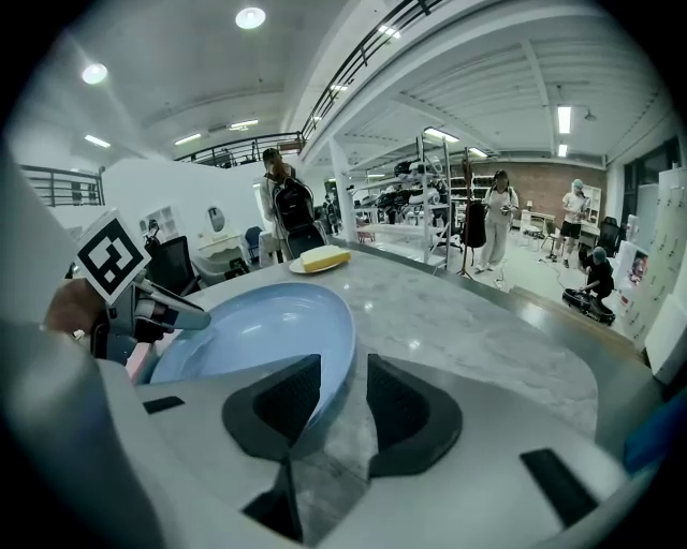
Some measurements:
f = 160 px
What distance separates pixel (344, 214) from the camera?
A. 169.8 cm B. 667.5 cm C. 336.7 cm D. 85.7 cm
C
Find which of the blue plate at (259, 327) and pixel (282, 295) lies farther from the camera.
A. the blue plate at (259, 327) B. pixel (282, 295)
B
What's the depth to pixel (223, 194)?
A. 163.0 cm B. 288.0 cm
B
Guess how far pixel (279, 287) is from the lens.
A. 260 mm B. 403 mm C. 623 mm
A
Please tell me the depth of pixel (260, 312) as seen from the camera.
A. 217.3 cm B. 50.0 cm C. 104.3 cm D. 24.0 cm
D
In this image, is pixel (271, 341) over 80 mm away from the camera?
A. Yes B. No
A
